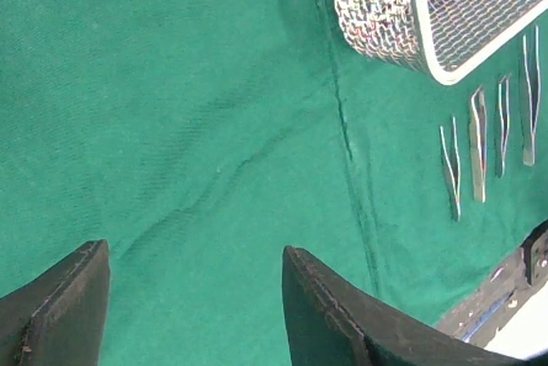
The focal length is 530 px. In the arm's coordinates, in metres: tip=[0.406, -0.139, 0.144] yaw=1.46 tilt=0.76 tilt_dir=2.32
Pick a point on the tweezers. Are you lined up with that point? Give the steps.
Tweezers: at (479, 111)
Spot straight below the gripper: (54, 155)
Offset right in the picture ~ 0.347 m
Offset up in the picture ~ -0.012 m, ignoring height (the point only appears above the landing spot because of the viewpoint)
Picture right, in the arm's axes = (cos(yaw), sin(yaw)) = (cos(1.46), sin(1.46)) = (0.111, 0.994)
Picture up, in the arm's axes = (-sin(yaw), cos(yaw)) = (-0.994, 0.111)
Move = offset right * picture right + offset up * picture up = 0.347 * (0.111, 0.994) + (-0.012) * (-0.994, 0.111) = (0.050, 0.344) m
Goal = tip + move = (0.406, -0.139) + (0.050, 0.344) = (0.456, 0.205) m
Distance to move = sqrt(0.050**2 + 0.344**2) = 0.348 m
Lined up (within 0.02 m)? 0.348 >= 0.02, so no
